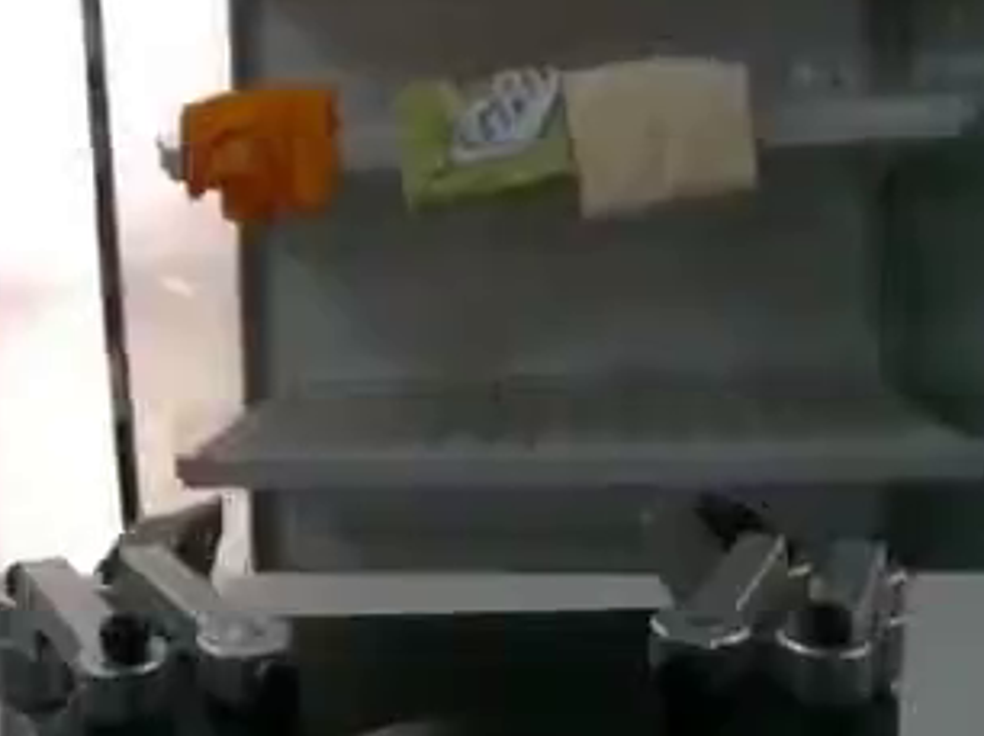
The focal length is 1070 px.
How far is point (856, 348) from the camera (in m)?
1.487
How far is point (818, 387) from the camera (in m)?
1.400
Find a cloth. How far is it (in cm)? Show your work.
Location: (654, 110)
Opposite edges: (575, 145), (750, 118)
Span in pixels = √((750 - 575)² + (145 - 118)²) = 177 px
Actual span ≈ 18.6 cm
Distance from the camera = focal length × actual span / span in pixels = 1070 × 18.6 / 177 = 112.4 cm
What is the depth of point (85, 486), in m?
1.964
